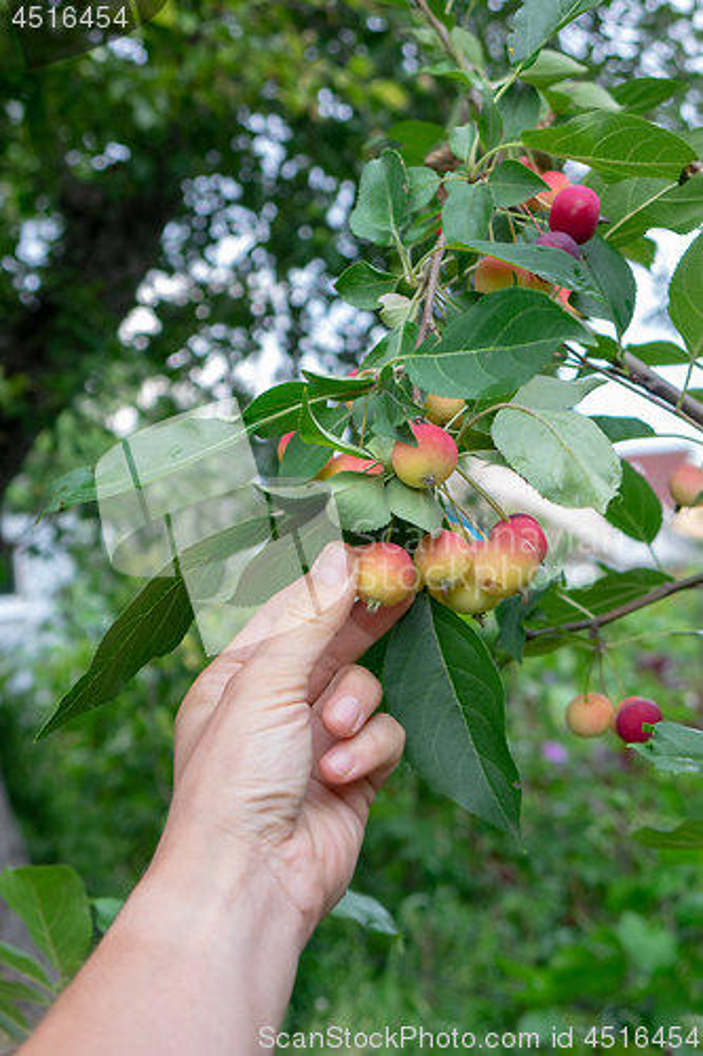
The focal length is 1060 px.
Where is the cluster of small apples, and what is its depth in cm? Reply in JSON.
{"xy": [457, 567], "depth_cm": 31.9}
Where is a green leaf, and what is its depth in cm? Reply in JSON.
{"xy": [452, 712], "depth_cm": 34.6}
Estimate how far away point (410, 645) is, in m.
0.36
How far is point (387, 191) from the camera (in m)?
0.35
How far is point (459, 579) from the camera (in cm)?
32.7
